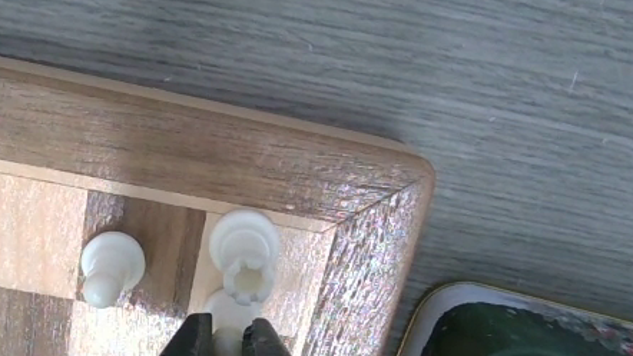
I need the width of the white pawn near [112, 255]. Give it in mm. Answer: Around 15 millimeters across.
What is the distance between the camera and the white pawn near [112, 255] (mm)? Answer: Its depth is about 154 millimeters.
